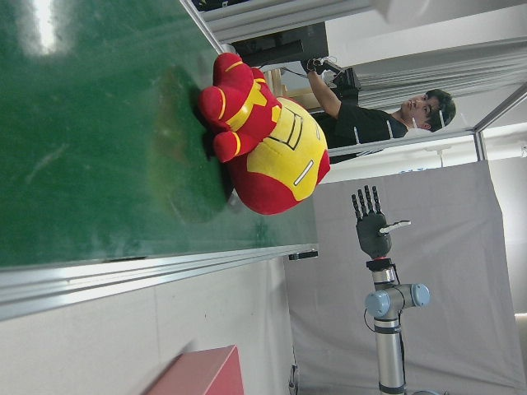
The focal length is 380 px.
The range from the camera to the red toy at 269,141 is 42.5 centimetres.
